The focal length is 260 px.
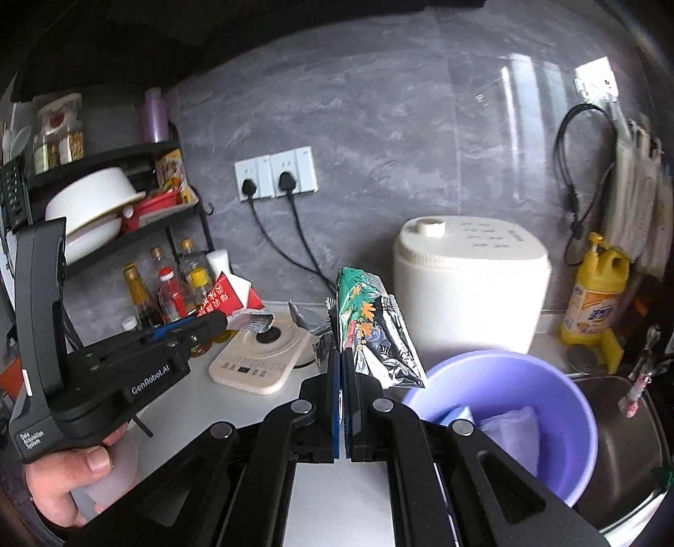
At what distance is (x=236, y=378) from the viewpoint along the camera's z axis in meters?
0.436

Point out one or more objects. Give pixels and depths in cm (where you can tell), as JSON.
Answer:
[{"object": "crinkled green-and-silver foil snack wrapper", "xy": [371, 332], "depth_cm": 13.1}, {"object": "round lilac plastic bucket", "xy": [581, 425]}, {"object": "purple bin", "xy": [505, 378], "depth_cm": 22.3}]

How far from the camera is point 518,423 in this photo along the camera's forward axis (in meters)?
0.202

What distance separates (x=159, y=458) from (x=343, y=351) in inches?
17.14

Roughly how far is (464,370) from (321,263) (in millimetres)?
372

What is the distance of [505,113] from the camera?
29.5 cm

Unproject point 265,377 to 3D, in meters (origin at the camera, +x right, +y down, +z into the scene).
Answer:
(-0.129, 0.159, 0.432)

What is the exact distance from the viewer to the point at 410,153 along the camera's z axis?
0.387 m

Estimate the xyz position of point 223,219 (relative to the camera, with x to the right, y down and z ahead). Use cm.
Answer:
(-26.7, -16.1, 55.0)

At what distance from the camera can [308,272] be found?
557mm

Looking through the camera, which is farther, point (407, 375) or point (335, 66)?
point (335, 66)

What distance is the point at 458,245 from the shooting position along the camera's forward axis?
0.869ft

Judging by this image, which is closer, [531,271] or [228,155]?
[531,271]

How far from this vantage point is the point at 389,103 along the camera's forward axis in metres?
0.352

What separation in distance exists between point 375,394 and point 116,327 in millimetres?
660

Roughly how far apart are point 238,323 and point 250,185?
386 mm

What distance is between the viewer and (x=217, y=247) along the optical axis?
59.1 cm

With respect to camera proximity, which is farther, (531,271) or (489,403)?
(489,403)
